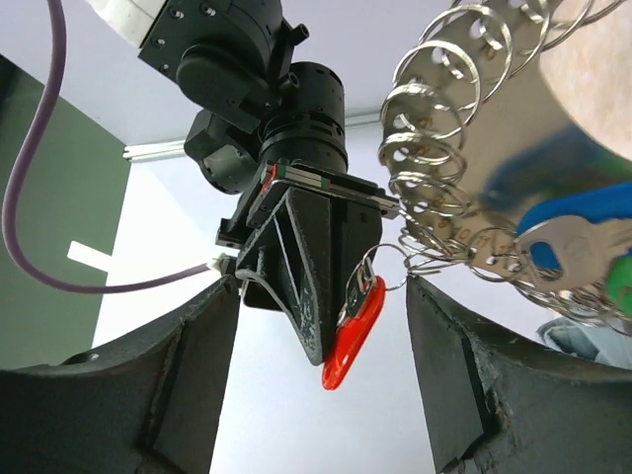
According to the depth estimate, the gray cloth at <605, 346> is 37 cm from the camera.
